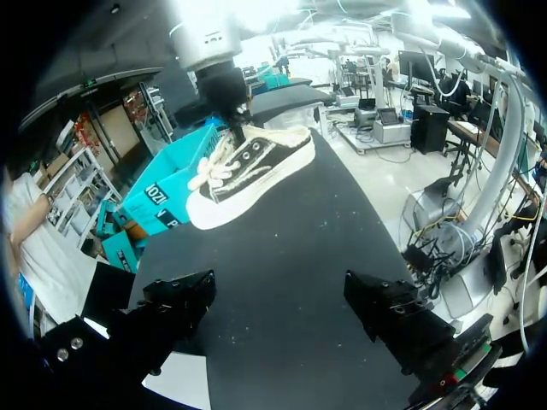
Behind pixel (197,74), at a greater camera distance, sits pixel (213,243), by 23.6 cm.
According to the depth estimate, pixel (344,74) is 271.2 cm from the camera.
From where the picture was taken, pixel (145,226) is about 46.4 cm away.
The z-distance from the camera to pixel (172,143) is 66.7 cm.
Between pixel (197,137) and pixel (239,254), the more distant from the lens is pixel (197,137).
